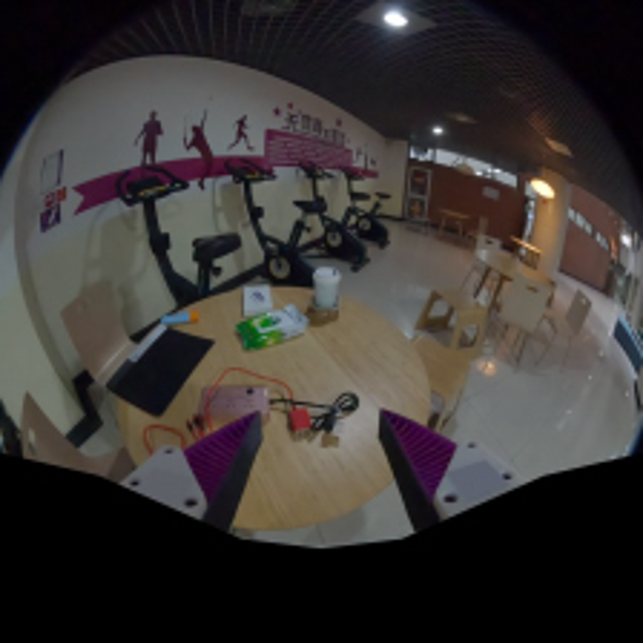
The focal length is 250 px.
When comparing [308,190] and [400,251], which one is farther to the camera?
[400,251]

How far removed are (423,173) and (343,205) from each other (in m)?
3.458

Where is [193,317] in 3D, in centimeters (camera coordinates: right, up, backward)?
(-45.6, 1.3, -81.3)

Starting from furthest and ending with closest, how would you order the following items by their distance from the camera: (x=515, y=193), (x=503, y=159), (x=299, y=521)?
(x=515, y=193), (x=503, y=159), (x=299, y=521)

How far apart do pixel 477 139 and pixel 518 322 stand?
454.0cm

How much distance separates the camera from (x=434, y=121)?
10.581ft

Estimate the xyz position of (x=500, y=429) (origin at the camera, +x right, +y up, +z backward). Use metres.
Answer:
(1.227, -0.743, -1.259)

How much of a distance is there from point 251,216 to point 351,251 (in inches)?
61.55

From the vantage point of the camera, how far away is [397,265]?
365.3 cm

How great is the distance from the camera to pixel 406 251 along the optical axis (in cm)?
432.6

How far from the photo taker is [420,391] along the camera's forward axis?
1.959 ft

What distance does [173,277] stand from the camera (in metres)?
1.506

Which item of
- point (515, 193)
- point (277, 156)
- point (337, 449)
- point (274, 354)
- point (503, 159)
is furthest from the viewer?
point (515, 193)

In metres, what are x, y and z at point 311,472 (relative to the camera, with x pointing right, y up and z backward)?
(-0.020, -0.289, -0.416)

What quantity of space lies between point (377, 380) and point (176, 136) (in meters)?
2.372

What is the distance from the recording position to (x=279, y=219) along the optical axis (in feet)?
10.464

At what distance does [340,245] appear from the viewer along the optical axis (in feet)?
11.116

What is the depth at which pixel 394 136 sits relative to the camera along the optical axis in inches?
203.50

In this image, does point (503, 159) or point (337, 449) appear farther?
point (503, 159)

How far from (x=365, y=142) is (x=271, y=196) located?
3.527 metres

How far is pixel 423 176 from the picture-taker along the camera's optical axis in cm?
598.5

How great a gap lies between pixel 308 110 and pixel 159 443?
4038mm
